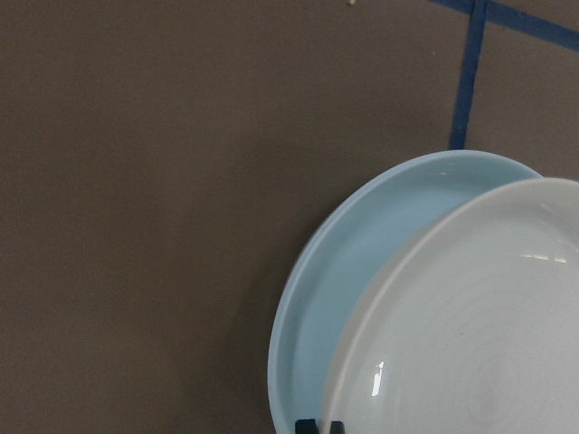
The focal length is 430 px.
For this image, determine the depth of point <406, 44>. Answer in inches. 8.4 in
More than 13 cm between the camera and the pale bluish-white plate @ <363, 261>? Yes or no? Yes
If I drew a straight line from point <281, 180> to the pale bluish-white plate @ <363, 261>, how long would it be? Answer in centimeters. 5.8 cm
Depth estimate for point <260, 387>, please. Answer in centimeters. 21.8 cm
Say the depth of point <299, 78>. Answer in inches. 7.9 in
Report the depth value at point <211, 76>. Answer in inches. 7.3 in
